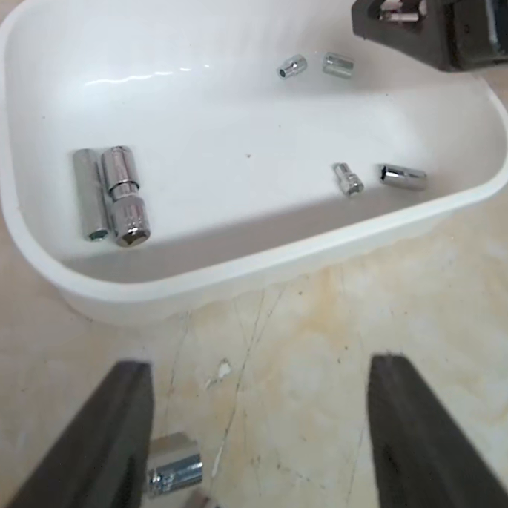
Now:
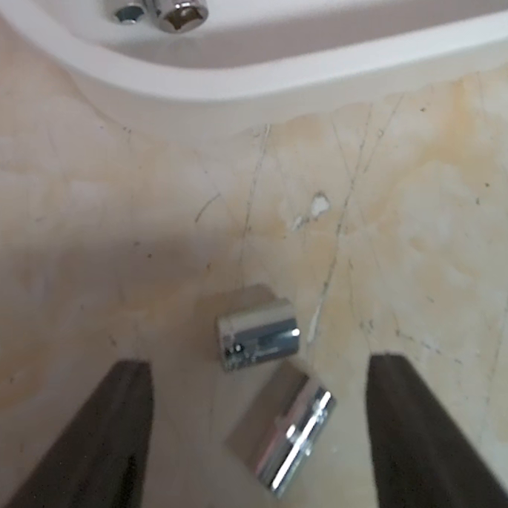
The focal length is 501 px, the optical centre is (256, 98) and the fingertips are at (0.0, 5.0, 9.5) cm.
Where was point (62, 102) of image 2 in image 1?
[45, 302]
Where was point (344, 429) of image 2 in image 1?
out of view
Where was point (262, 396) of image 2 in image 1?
out of view
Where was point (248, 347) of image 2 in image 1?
[166, 477]
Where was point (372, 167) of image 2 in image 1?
[263, 339]
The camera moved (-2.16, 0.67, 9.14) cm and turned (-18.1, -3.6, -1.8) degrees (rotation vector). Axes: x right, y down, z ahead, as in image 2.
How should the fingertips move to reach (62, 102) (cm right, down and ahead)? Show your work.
Match in image 1: (45, 302)
Lens distortion: small
With the camera's turn undone = (45, 302) rotated by (18.1, 3.6, 1.8) degrees = (91, 125)
Shift in x = 91 − 62 = 29 px
Pixels from centre = 91 − 256 = -165 px
Depth = (focal length × move right − pixels from centre × move ahead) ÷ shift = (501 × (-2.16) − (-165) × 9.14) ÷ 29 = (-1082.16 − (-1508.1)) ÷ 29 = 425.94 ÷ 29 = 14.7 cm
Right of the camera = (x − centre x) × depth ÷ focal length = (62 − 256) × 14.7 ÷ 501 = -5.7 cm
Down from the camera = (y − centre y) × depth ÷ focal length = (102 − 98) × 14.7 ÷ 501 = 0.1 cm
Offset = (right, down, depth) − fingertips = (-5.7, 0.1, 14.7) − (0.0, 5.0, 9.5) = (-5.7, -4.9, 5.2) cm
Between the fingers? no
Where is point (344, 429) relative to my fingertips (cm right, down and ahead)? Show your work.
Match in image 1: out of view, so can't triangulate
Estimated depth ≈ 13.6 cm
Right of the camera ≈ 2.4 cm
Down from the camera ≈ 8.4 cm
Offset = (right, down, depth) − fingertips = (2.4, 8.4, 13.6) − (0.0, 5.0, 9.5) = (2.4, 3.4, 4.1) cm
Between the fingers? no
